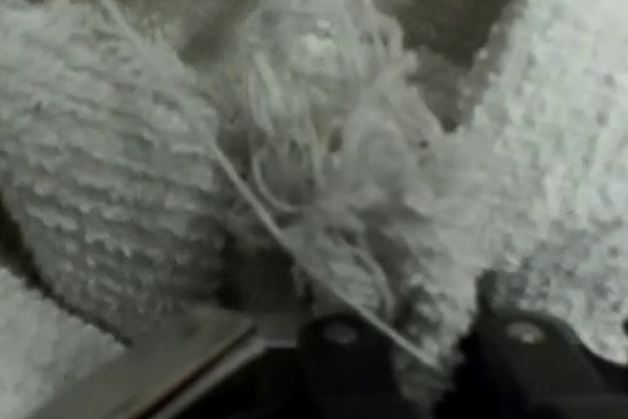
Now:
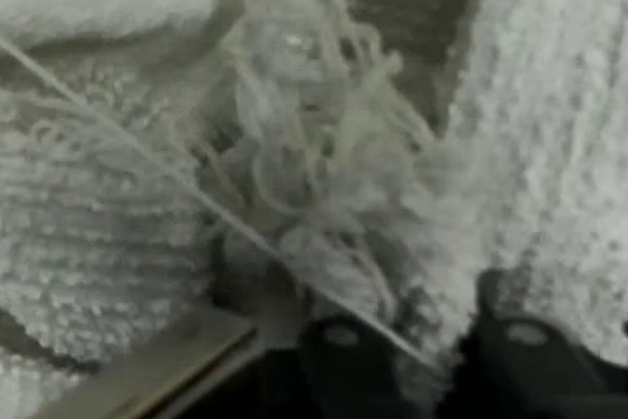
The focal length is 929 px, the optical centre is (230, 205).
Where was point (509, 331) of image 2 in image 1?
on the gripper
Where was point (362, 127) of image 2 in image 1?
moved
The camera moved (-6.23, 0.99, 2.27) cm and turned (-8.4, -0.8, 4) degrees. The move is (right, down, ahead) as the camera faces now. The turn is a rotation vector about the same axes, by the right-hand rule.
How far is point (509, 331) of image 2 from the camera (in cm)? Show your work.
Same point in image 1: it moves with the camera, so can't triangulate
Depth ~ 12.6 cm
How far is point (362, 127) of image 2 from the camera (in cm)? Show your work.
Same point in image 1: it moved, so can't triangulate
Depth ~ 14.1 cm
